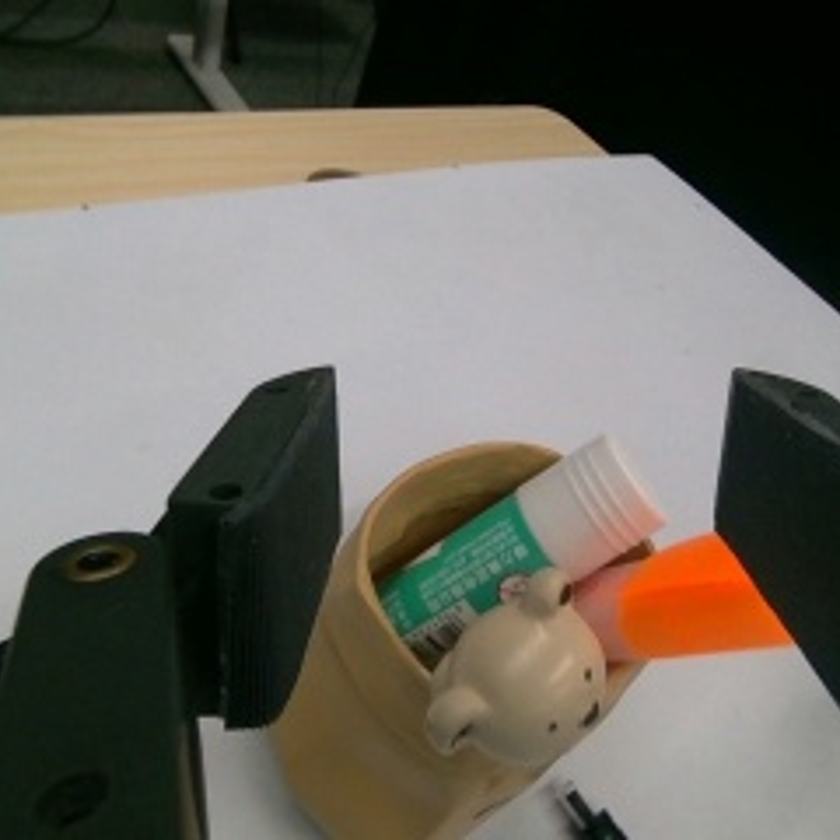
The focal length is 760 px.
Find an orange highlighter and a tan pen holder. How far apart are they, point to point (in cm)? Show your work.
Orange highlighter: at (666, 603), depth ~ 14.7 cm
Tan pen holder: at (372, 782), depth ~ 16.4 cm
Difference in the image plane ~ 7.3 cm
Depth difference = 16.4 - 14.7 = 1.7 cm
Straight-line distance = sqrt(difference in the image plane**2 + depth difference**2) = sqrt(7.3**2 + 1.7**2) = 7.5 cm
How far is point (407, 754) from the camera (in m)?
0.152
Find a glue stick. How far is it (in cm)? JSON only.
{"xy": [579, 516], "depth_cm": 16.6}
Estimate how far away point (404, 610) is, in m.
0.175
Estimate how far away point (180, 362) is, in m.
0.271
